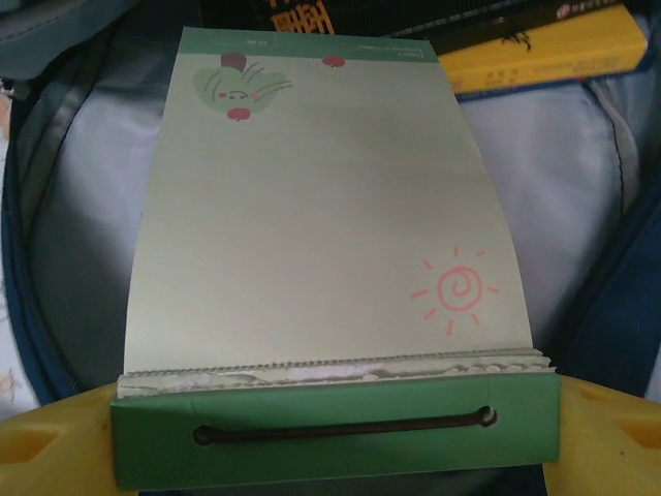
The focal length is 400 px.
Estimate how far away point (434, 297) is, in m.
0.08
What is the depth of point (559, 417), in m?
0.07
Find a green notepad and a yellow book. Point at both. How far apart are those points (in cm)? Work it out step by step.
Green notepad: at (328, 319), depth ≈ 7.9 cm
Yellow book: at (600, 43), depth ≈ 18.6 cm
Gap in the image plane ≈ 16.7 cm
Depth gap = 18.6 − 7.9 = 10.7 cm
Distance = √(gap in the image plane² + depth gap²) = √(16.7² + 10.7²) = 19.8 cm
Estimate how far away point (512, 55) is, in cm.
19.4
